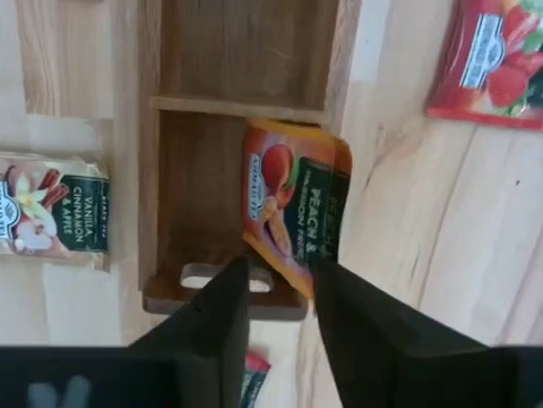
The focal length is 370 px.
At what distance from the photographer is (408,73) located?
0.622 ft

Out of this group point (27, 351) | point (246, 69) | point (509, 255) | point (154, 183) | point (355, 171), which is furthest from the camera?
point (509, 255)

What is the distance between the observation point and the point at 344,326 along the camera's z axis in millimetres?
82

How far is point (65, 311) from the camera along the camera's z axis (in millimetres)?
211

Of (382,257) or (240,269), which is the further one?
(382,257)

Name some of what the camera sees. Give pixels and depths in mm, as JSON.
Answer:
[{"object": "orange sachet", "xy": [296, 204], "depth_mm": 137}, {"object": "long wooden tray", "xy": [144, 204], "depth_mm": 148}]

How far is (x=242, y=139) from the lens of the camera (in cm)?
18.3

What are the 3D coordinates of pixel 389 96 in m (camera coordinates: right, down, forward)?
(0.060, -0.055, 0.192)

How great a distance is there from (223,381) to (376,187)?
16.5 centimetres

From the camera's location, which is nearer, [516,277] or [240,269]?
[240,269]

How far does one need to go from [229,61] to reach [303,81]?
36mm

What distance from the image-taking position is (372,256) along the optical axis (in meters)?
0.220

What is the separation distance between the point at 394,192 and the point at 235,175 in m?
0.089

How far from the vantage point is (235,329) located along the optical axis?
0.071 meters

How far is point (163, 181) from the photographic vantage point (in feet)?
0.502

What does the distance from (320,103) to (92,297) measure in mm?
170

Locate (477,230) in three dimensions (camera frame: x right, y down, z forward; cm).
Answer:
(12.0, 1.6, 22.1)

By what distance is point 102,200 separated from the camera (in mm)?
189
